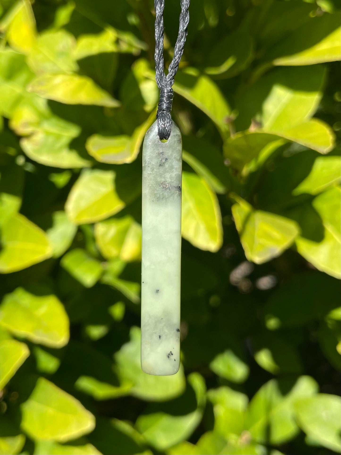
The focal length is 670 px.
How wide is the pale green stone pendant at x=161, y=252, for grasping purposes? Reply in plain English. 1.0 centimeters
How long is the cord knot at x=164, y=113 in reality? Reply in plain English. It measures roughly 1.4 centimeters.
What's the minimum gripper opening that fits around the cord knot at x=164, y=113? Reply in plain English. Around 0.4 centimeters, I'd say.
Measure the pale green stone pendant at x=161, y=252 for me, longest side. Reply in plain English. around 7.2 centimeters
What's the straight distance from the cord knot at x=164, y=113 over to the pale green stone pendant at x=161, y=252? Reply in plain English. roughly 3.9 centimeters
